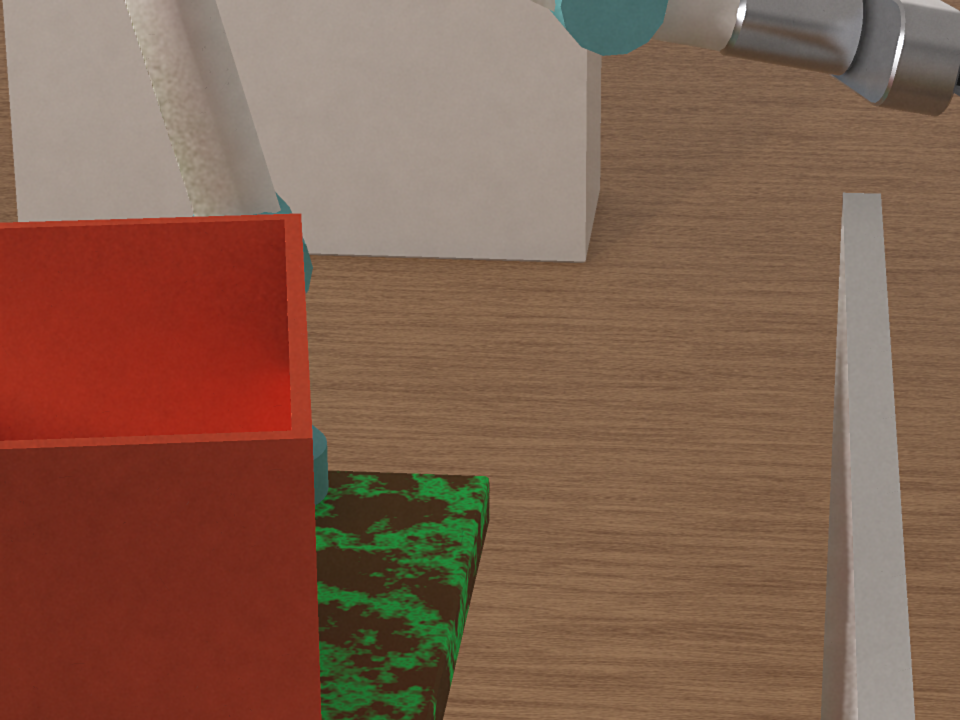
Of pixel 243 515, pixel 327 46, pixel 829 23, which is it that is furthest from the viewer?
pixel 327 46

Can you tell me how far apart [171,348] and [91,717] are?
260 millimetres

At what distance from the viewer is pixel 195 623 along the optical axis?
1.172 metres

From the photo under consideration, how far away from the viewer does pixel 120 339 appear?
1.394m

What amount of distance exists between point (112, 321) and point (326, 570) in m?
0.212

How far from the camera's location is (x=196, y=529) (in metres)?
1.157

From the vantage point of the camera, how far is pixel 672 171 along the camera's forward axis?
4628mm

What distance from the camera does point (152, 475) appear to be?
45.14 inches

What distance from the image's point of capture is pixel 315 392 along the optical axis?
3.821 metres

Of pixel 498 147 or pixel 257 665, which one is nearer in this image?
pixel 257 665

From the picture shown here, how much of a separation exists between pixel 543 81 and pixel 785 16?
2603 millimetres

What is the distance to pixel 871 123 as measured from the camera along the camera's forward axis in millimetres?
4846

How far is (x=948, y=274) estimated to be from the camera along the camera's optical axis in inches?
165.40

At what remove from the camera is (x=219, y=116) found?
1.510m

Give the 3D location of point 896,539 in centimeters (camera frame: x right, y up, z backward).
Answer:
(16.6, -7.1, -118.1)

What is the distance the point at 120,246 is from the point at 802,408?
8.060ft

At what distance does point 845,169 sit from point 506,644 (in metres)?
1.663

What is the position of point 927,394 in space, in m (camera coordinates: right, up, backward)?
(0.573, -0.044, -3.801)

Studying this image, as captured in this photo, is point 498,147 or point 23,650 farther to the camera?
point 498,147

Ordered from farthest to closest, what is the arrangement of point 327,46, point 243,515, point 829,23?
point 327,46
point 829,23
point 243,515

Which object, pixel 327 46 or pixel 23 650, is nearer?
pixel 23 650

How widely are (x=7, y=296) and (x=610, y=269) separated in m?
2.878

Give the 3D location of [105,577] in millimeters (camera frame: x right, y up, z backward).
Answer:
(-147, -85, -1162)
